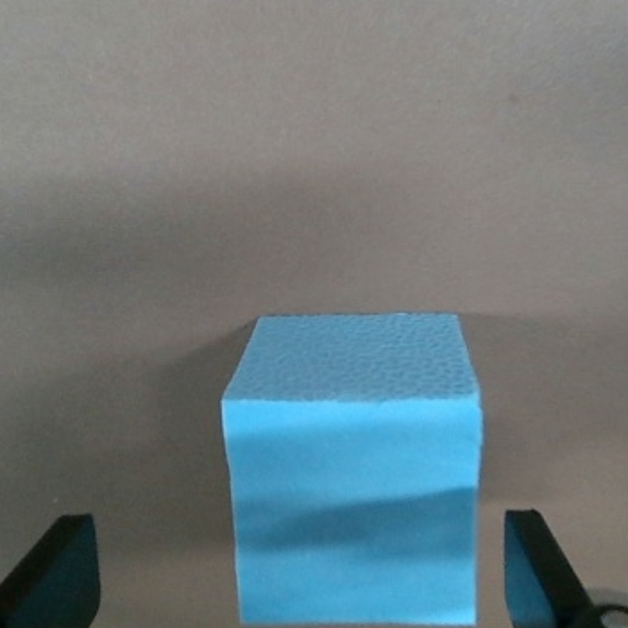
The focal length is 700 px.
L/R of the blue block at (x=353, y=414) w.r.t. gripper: Right
